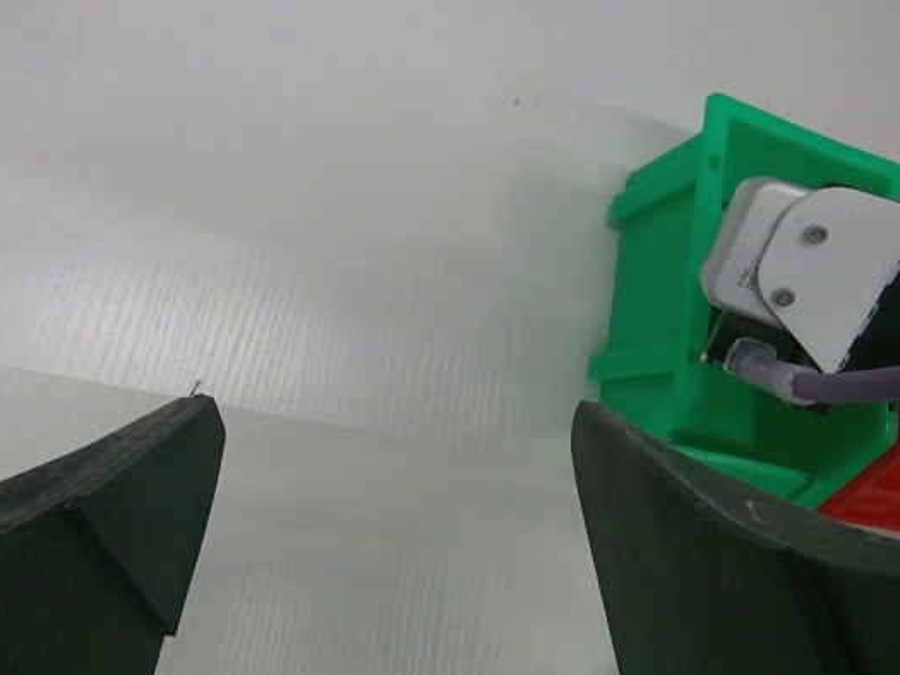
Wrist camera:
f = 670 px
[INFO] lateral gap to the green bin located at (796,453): 7.8 inches right
